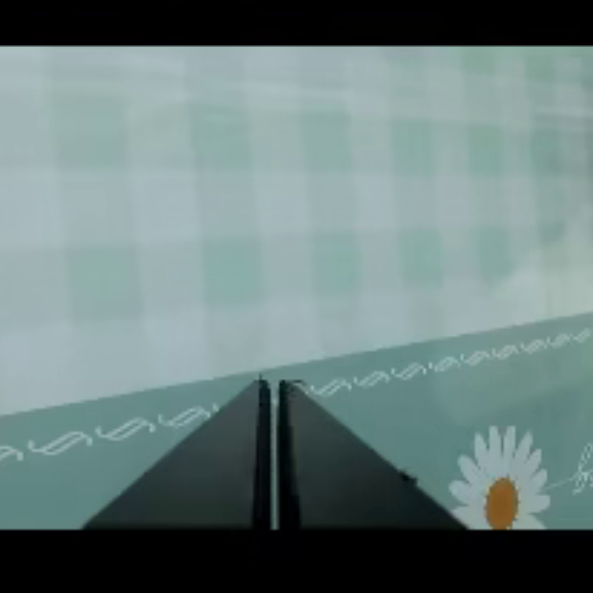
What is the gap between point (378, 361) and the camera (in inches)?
18.09

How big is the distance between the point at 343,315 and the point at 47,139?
206 millimetres

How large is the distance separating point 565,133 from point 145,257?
388 mm

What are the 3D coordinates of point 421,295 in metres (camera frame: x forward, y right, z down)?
(0.483, 0.087, -0.001)

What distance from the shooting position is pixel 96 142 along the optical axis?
354 millimetres

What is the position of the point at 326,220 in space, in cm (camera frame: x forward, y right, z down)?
(43.8, 1.9, -4.8)

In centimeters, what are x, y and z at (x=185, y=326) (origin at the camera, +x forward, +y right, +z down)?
(38.0, -6.1, 1.7)

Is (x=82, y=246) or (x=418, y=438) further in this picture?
(x=418, y=438)

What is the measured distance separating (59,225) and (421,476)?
0.293 metres

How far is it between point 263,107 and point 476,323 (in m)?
0.227

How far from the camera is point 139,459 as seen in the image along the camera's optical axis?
1.186ft

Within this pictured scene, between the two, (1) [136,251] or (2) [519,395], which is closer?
(1) [136,251]

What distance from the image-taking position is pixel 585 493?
58.1 cm

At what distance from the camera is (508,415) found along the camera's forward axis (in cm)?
53.1

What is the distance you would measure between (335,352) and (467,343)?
122 millimetres

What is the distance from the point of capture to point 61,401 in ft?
1.113

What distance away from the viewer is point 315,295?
0.431 m

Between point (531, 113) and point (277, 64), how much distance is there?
0.240m

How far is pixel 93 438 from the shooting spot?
13.70 inches

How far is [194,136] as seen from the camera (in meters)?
0.386
